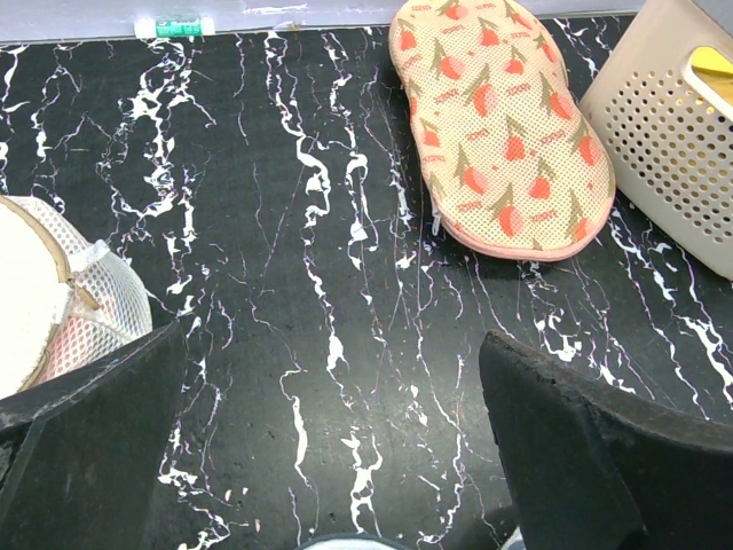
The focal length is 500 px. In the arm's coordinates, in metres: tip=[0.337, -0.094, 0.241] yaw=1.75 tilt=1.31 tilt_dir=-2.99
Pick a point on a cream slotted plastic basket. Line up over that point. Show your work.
Cream slotted plastic basket: at (715, 180)
Where the gripper would land: (302, 440)
Error right in the image ~ 0.315 m
Error up in the image ~ 0.192 m
Image right, in the arm's axes = (cos(yaw), sin(yaw)) = (cos(1.75), sin(1.75)) = (-0.178, 0.984)
Image up, in the arm's axes = (-sin(yaw), cos(yaw)) = (-0.984, -0.178)
Move = error right * image right + error up * image up = 0.315 * (-0.178, 0.984) + 0.192 * (-0.984, -0.178) = (-0.245, 0.276) m
Target = tip + move = (0.337, -0.094) + (-0.245, 0.276) = (0.092, 0.182) m
Length of the move = sqrt((-0.245)**2 + 0.276**2) = 0.369 m
Lined up before moving (within 0.02 m)? 0.369 >= 0.02, so no
